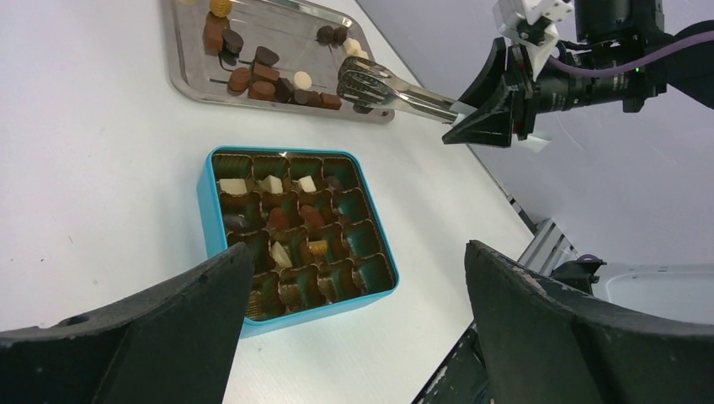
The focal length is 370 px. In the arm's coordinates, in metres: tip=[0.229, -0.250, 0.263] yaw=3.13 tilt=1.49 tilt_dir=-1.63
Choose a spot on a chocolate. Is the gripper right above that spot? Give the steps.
Chocolate: at (261, 92)
Going straight down, the gripper lands at: (224, 358)
Gap right in the image ≈ -0.022 m (measured in the arm's xy plane; from this camera angle, the point appears right of the landing spot)
Gap up in the image ≈ 0.329 m
Image right, in the arm's axes = (cos(yaw), sin(yaw)) = (cos(3.13), sin(3.13)) = (-1.000, 0.012)
Image up, in the arm's axes = (-sin(yaw), cos(yaw)) = (-0.012, -1.000)
Move = gap right * image right + gap up * image up = -0.022 * (-1.000, 0.012) + 0.329 * (-0.012, -1.000) = (0.018, -0.329) m
Target = tip + move = (0.229, -0.250) + (0.018, -0.329) = (0.247, -0.579) m
Length of the move = sqrt(0.018^2 + (-0.329)^2) = 0.329 m
Lined up (within 0.02 m)? 0.329 >= 0.02, so no
